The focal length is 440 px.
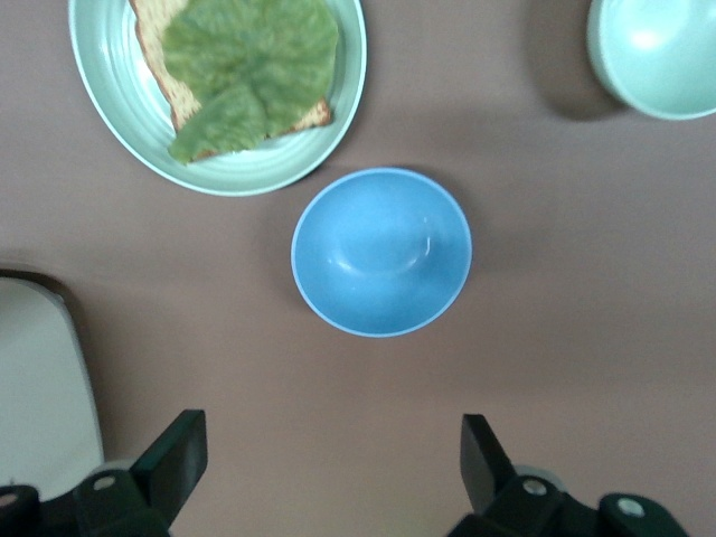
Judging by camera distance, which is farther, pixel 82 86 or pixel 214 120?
pixel 82 86

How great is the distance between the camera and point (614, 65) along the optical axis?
1.033ft

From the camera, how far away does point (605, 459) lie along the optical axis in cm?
47.8

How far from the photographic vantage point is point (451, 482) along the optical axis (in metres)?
0.484

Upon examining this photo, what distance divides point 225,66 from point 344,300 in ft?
0.637

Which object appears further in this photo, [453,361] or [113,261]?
[453,361]

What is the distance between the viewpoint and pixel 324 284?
355 mm

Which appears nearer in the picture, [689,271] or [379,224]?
[379,224]

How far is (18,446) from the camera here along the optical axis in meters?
0.314

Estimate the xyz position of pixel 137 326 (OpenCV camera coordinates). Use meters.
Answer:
(-0.208, 0.049, 0.400)

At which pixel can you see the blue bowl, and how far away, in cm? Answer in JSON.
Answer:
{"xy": [382, 252], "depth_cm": 37.2}

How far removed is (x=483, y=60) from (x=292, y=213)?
191 millimetres

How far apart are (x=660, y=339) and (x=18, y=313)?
0.567 meters

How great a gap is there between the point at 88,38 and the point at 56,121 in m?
0.075

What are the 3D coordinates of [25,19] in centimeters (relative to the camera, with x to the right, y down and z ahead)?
(-23.9, -18.0, 30.7)

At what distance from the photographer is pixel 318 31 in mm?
288

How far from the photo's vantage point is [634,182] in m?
0.364

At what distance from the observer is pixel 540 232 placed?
1.243 ft
